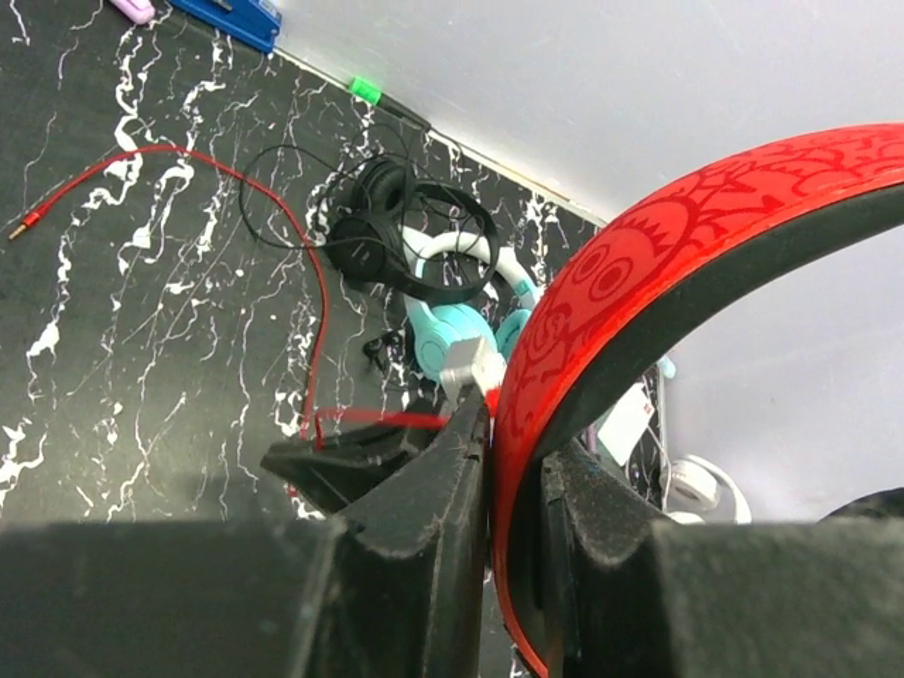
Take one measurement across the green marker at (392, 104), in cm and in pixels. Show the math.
Real span ≈ 10.2 cm
Opposite edges: (352, 83), (430, 124)
Apparent span = sqrt((430 - 352)^2 + (124 - 83)^2) = 88 px
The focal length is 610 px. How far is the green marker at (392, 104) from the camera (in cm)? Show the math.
Depth = focal length * real span / apparent span = 610 * 10.2 / 88 = 70.7 cm
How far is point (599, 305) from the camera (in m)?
0.103
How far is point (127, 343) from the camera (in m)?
0.477
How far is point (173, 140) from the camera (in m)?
0.541
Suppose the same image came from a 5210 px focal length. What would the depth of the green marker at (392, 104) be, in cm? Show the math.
Depth = focal length * real span / apparent span = 5210 * 10.2 / 88 = 603.9 cm
